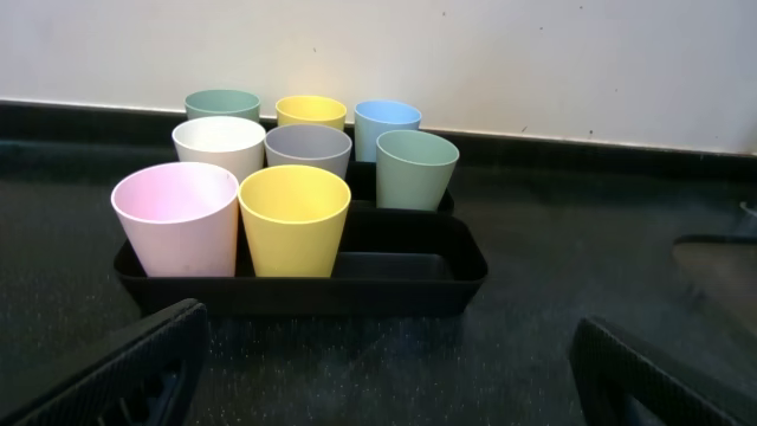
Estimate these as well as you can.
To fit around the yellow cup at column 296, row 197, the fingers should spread 63 millimetres.
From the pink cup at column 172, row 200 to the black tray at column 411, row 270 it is 194 millimetres.
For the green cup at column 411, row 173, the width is 64 millimetres.
